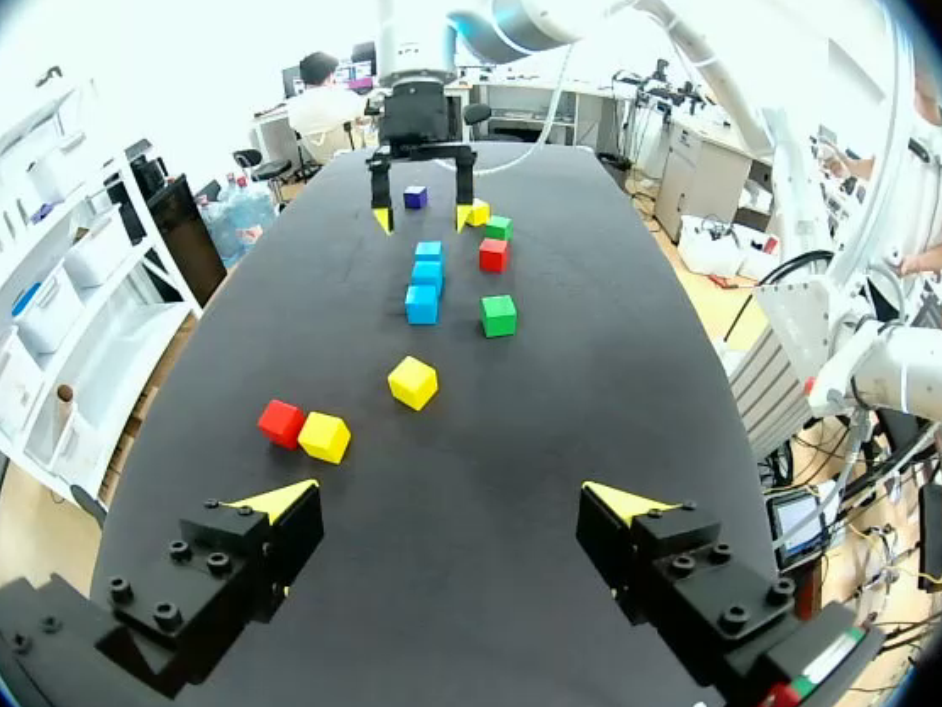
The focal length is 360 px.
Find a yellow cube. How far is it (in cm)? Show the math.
Location: (415, 384)
Endpoints: (394, 369), (432, 395)
Apparent span = sqrt((432 - 394)^2 + (395 - 369)^2) = 46 px
Actual span: about 4.0 cm
Depth = focal length * actual span / apparent span = 360 * 4.0 / 46 = 31.3 cm
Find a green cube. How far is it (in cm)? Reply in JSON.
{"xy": [497, 307], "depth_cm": 35.9}
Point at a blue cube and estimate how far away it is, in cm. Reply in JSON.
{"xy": [422, 302], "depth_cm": 36.9}
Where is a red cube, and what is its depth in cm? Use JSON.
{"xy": [283, 421], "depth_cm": 28.4}
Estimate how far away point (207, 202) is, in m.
1.655
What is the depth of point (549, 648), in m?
0.178
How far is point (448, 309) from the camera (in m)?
0.401
